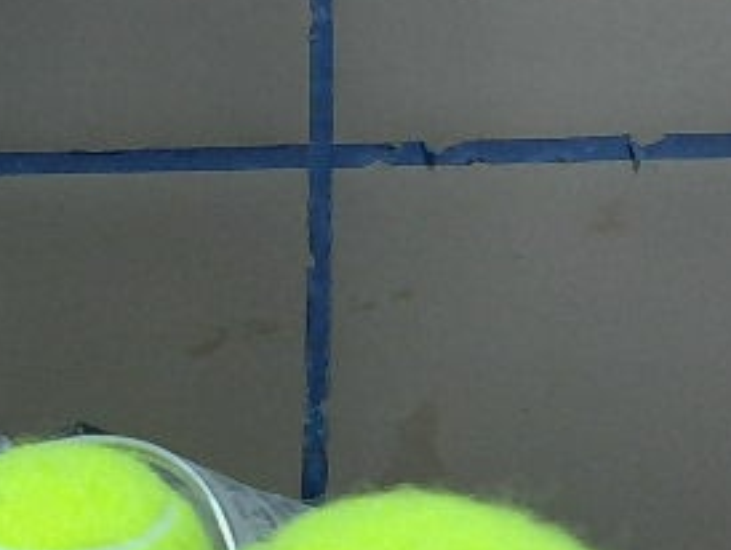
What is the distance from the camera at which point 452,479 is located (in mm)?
491

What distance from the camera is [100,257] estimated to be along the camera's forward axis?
52.6cm

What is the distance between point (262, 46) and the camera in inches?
20.64

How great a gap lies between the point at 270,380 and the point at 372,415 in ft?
0.146

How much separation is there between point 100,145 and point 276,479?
16.3 cm

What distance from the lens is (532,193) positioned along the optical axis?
49.9 centimetres

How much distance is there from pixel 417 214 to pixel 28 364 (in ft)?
0.587

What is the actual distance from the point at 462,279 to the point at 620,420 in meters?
0.082

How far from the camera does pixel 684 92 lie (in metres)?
0.494

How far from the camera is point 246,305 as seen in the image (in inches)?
20.19

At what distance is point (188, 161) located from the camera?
0.524 meters

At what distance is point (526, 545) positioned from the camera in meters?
0.146

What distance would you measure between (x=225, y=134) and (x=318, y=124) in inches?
1.61

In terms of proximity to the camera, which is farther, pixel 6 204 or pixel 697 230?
pixel 6 204

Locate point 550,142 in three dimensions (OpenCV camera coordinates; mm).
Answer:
(74, -53, 500)

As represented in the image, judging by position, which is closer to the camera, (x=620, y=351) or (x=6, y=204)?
(x=620, y=351)

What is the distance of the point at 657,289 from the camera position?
48.7 cm

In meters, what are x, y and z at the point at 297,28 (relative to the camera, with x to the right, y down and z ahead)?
(-0.029, -0.106, 0.523)

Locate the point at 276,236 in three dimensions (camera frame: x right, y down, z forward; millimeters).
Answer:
(-37, -16, 514)

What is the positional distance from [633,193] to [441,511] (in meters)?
0.363
